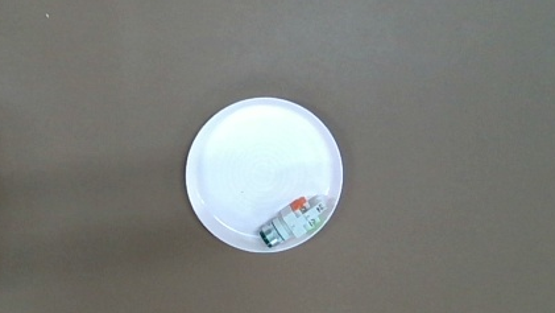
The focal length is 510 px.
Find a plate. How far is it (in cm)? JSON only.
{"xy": [264, 153], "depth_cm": 61.2}
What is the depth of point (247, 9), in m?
0.597
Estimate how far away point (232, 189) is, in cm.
61.8
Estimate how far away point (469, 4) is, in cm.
58.7
